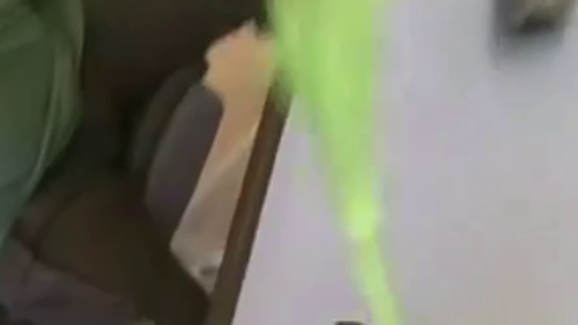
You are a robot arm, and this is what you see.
[INFO] camera depth of the spot at (390,227) (cm): 32.9
[INFO] the spot at (414,7) observed depth (cm): 37.6
[INFO] the spot at (510,149) camera range (cm): 31.6
[INFO] the spot at (470,295) distance from lens (cm): 29.6
